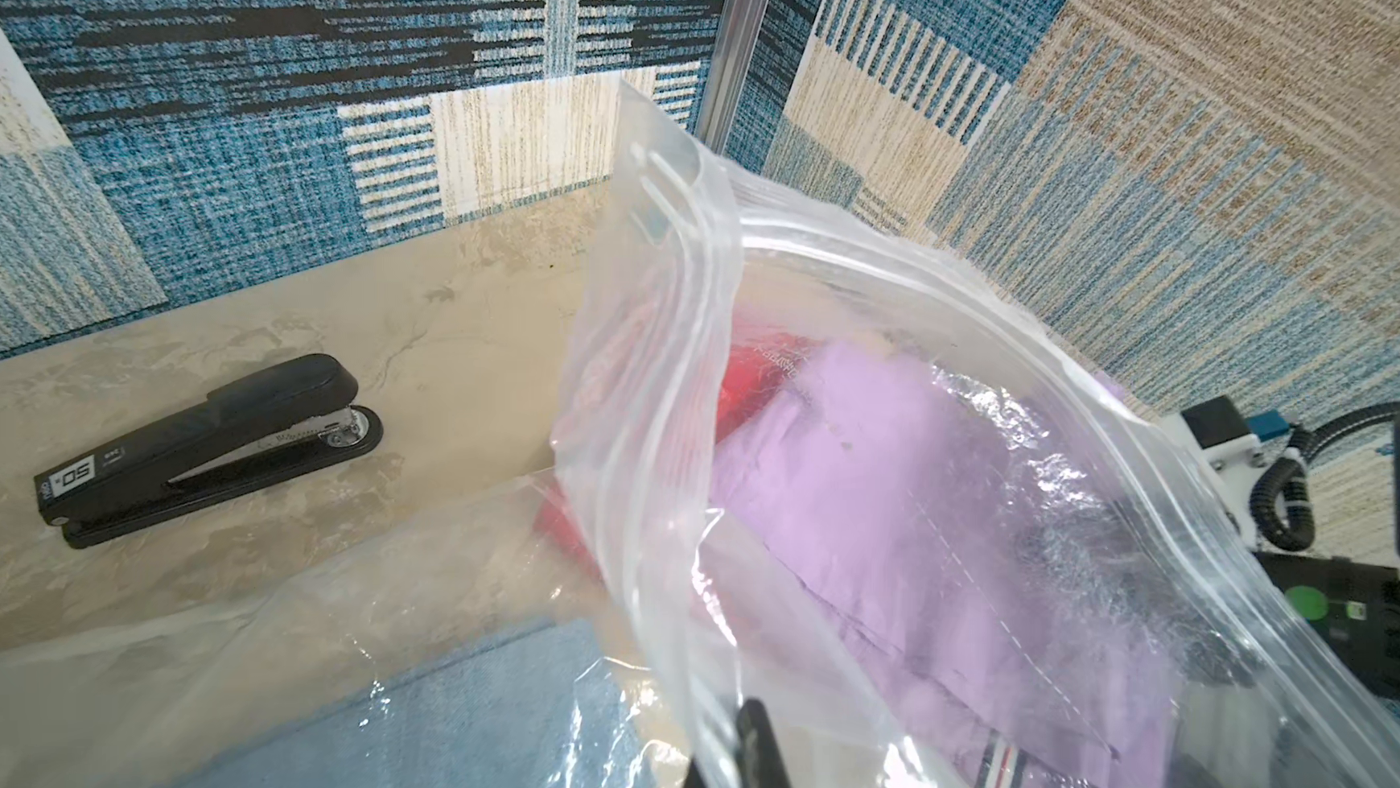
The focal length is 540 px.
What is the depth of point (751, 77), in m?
0.669
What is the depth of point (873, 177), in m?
0.618
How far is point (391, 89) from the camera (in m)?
0.417
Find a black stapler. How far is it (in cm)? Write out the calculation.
Location: (277, 425)
Edges: (189, 406), (221, 501)
Span in the image = √((221 − 189)² + (501 − 406)²) = 100 px
Actual span ≈ 6.0 cm
Depth = focal length × actual span ÷ span in the image = 540 × 6.0 ÷ 100 = 32.4 cm
